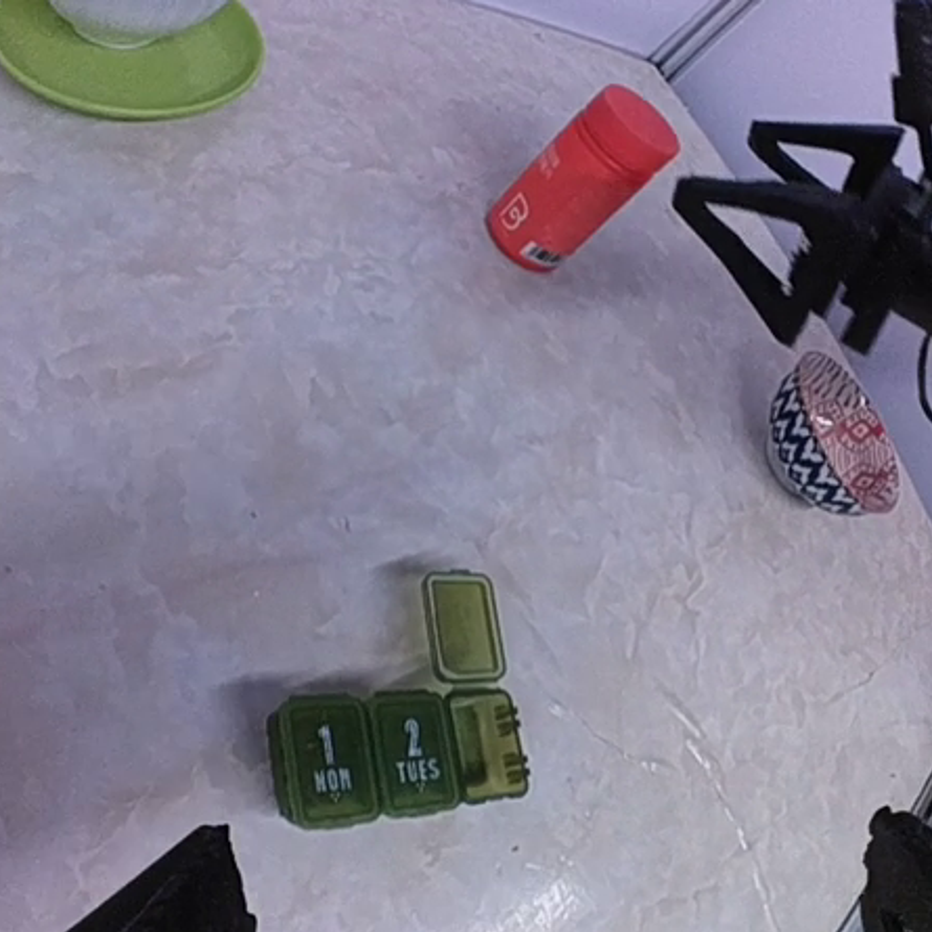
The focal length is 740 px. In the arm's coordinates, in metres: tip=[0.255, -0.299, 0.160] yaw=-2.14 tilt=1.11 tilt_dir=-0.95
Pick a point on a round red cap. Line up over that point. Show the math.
Round red cap: pixel (629, 126)
Spot straight below the gripper: (260, 870)
Offset right in the picture ~ 0.084 m
Offset up in the picture ~ 0.318 m
Picture right, in the arm's axes = (cos(yaw), sin(yaw)) = (cos(-2.14), sin(-2.14)) = (-0.539, -0.842)
Picture up, in the arm's axes = (-sin(yaw), cos(yaw)) = (0.842, -0.539)
Move = offset right * picture right + offset up * picture up = 0.084 * (-0.539, -0.842) + 0.318 * (0.842, -0.539) = (0.222, -0.242) m
Target = tip + move = (0.255, -0.299) + (0.222, -0.242) = (0.477, -0.541) m
Distance to move = sqrt(0.222**2 + (-0.242)**2) = 0.328 m
Lined up before moving (within 0.02 m)? 0.328 >= 0.02, so no
